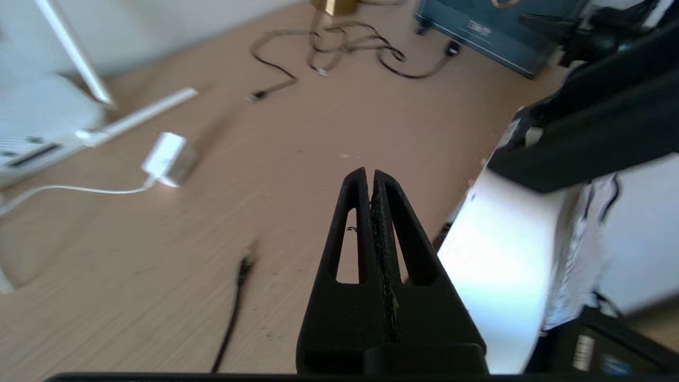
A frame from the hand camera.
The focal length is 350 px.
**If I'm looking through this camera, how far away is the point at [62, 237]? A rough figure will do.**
It's 40 centimeters away.

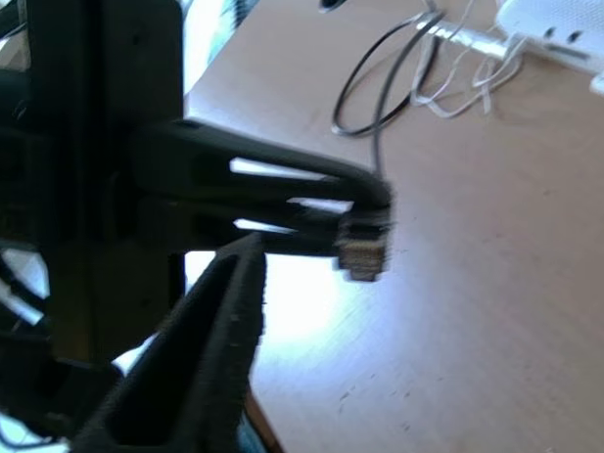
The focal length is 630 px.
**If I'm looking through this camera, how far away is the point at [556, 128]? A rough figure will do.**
It's 53 centimeters away.

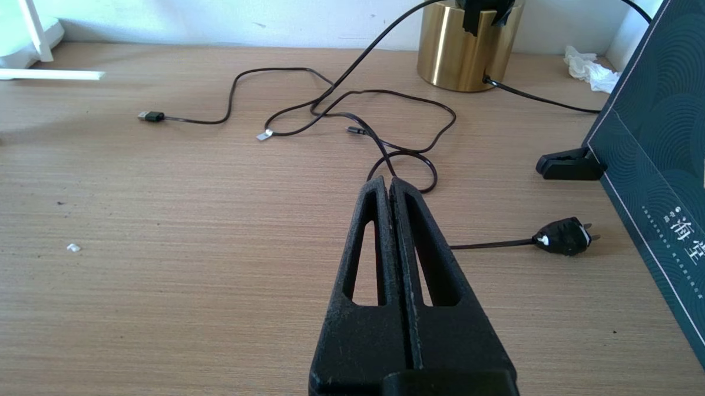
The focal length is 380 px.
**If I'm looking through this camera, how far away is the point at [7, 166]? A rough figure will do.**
It's 41 centimeters away.

